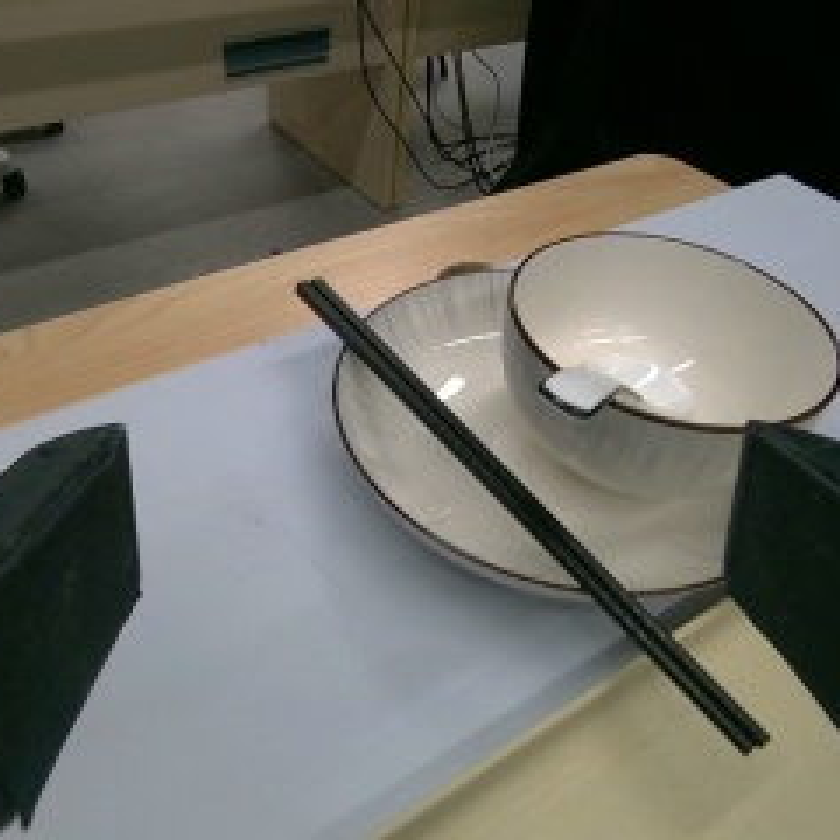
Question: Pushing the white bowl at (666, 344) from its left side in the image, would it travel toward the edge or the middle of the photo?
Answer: the edge

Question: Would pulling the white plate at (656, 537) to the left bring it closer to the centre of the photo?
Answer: yes

